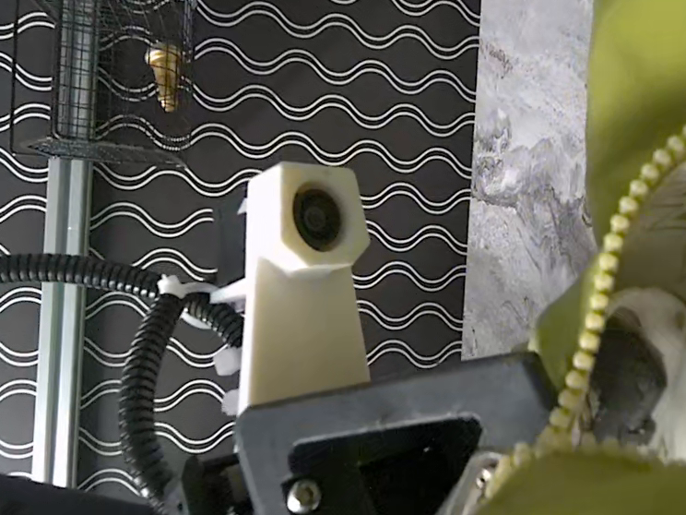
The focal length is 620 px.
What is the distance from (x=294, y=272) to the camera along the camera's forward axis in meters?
0.19

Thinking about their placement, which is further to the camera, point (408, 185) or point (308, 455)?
point (408, 185)

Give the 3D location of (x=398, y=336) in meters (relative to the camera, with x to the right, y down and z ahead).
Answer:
(0.066, 0.082, 0.694)

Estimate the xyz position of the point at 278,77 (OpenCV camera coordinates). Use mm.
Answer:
(-63, -178, 674)

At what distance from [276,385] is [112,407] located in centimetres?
53.2

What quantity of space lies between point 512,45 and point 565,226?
7.64 inches

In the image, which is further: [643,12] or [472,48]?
[472,48]

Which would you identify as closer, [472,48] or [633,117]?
[633,117]

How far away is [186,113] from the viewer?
664 mm

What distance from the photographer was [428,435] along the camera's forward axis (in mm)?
139

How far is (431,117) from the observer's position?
690 millimetres

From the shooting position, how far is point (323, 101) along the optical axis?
67.8cm

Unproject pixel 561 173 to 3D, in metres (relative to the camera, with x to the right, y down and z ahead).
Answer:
(0.155, -0.056, 0.415)

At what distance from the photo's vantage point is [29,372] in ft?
2.13

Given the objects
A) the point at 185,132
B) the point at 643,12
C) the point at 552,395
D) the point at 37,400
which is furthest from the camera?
the point at 185,132

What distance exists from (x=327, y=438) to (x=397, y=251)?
1.824 feet

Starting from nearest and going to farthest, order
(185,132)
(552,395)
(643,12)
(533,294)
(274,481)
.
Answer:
(552,395)
(274,481)
(643,12)
(533,294)
(185,132)

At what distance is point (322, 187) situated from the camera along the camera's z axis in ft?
0.67

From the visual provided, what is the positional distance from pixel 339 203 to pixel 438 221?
1.650ft

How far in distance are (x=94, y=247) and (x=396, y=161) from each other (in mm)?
313

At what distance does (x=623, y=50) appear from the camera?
0.21m

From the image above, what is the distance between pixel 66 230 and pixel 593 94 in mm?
530

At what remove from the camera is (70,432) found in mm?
636
